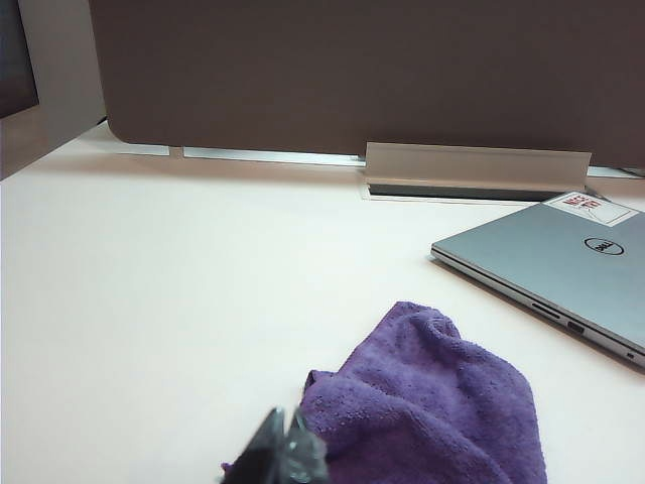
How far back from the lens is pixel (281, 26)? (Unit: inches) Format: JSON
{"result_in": 26}
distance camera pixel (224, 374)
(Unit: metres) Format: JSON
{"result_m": 0.33}
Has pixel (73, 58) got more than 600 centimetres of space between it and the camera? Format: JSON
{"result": false}
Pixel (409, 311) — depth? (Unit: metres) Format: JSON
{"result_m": 0.39}
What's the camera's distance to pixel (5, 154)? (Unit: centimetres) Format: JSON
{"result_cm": 294}
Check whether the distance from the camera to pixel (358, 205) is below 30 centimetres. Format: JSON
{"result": false}
